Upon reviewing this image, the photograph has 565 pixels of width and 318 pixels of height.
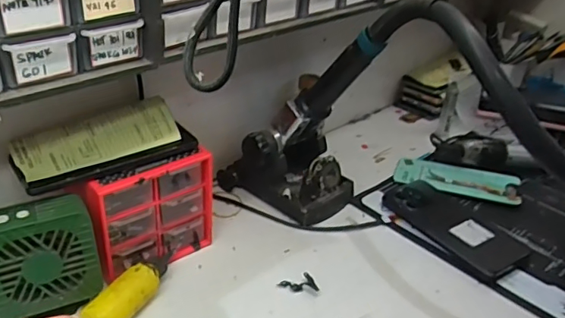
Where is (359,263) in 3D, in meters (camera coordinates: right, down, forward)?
(0.085, 0.116, 0.587)

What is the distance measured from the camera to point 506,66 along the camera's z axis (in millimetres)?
1070

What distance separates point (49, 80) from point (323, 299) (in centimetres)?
32.9

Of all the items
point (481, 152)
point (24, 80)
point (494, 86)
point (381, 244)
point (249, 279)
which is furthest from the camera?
point (481, 152)

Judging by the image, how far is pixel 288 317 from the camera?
51.3 centimetres

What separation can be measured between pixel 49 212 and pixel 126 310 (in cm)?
11.3

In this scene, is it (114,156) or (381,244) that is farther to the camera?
(381,244)

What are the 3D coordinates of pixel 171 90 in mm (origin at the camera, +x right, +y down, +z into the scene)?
(-134, -82, 625)

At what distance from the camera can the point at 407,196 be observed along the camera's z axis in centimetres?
66.3

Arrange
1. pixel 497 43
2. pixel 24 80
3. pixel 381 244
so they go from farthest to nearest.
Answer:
pixel 497 43 > pixel 381 244 > pixel 24 80

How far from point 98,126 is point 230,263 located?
20.3cm

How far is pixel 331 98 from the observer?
23.62 inches

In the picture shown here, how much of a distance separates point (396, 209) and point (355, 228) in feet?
0.205

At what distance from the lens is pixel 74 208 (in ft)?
1.504

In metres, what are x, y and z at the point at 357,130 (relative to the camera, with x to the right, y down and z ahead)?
(0.123, -0.046, 0.872)

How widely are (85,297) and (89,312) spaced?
0.099 feet

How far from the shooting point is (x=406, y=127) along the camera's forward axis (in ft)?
2.923

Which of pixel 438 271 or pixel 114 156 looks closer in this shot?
pixel 114 156

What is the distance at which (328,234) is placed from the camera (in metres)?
0.626

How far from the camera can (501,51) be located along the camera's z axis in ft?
3.476

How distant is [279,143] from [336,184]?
0.300 ft

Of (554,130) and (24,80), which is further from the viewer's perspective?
(554,130)

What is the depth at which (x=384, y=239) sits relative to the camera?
2.039 feet
